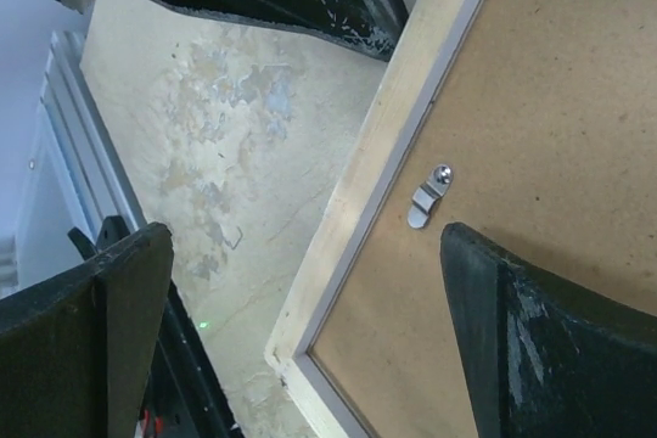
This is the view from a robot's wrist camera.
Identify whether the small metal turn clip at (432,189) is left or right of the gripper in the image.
right
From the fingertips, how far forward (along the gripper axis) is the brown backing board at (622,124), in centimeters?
~0.6 centimeters
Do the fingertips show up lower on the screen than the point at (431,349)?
no
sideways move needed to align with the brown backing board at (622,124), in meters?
right 0.075 meters
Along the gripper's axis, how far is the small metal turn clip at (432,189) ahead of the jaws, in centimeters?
~1.9 centimeters
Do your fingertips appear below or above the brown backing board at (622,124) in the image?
below
